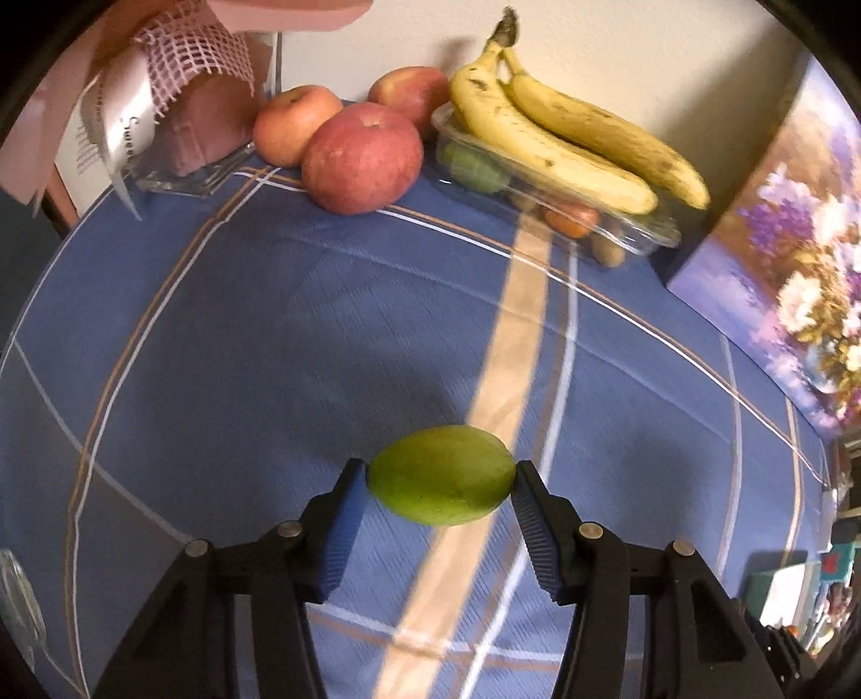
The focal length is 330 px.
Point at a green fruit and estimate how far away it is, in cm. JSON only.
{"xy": [452, 474], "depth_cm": 9.7}
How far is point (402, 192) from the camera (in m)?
0.181
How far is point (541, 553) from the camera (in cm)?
7.5
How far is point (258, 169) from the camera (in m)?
0.189
